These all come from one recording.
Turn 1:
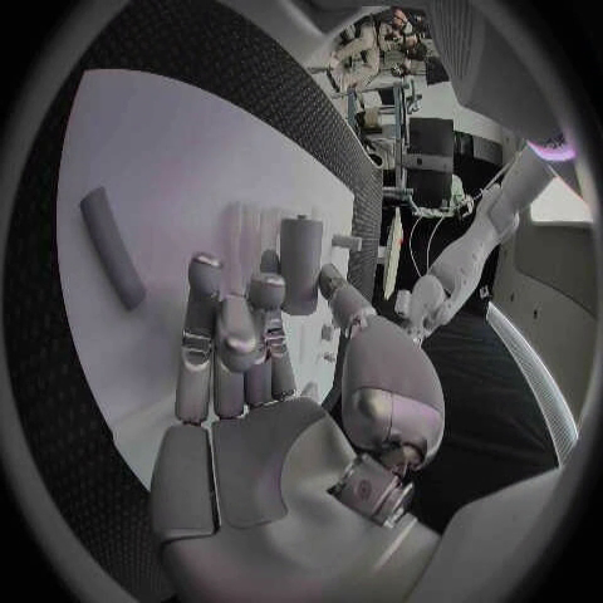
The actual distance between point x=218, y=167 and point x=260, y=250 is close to 6.5 cm.
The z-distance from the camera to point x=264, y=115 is 11.5 cm.
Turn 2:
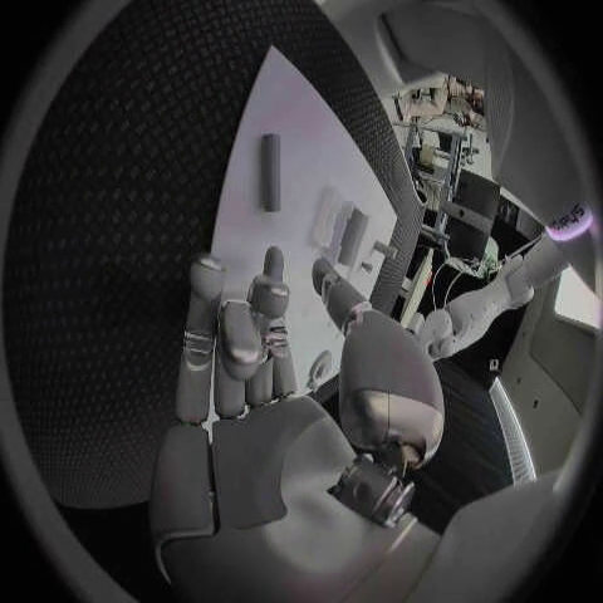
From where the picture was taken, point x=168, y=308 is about 12.0 cm away.
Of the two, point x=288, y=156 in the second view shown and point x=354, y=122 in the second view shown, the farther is point x=354, y=122 in the second view shown.
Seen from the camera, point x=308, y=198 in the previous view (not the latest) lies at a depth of 18.6 cm.
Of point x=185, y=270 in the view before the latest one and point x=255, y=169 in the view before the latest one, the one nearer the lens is point x=185, y=270 in the view before the latest one.
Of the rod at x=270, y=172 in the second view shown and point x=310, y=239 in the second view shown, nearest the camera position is the rod at x=270, y=172 in the second view shown.
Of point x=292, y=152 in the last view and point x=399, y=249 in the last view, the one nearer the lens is point x=292, y=152 in the last view.
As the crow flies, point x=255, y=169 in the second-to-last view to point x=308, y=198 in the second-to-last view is 8.0 cm.
